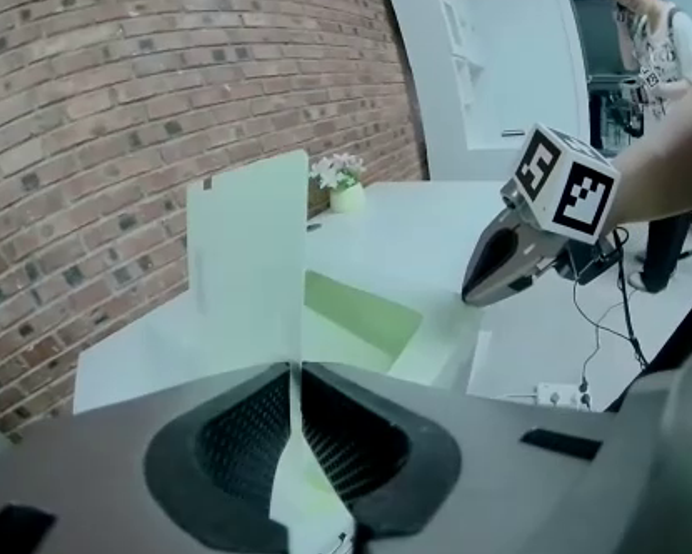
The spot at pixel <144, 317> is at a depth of 508 millimeters.
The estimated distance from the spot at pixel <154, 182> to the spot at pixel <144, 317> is 344 millimeters.
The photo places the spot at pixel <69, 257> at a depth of 358 millimeters.
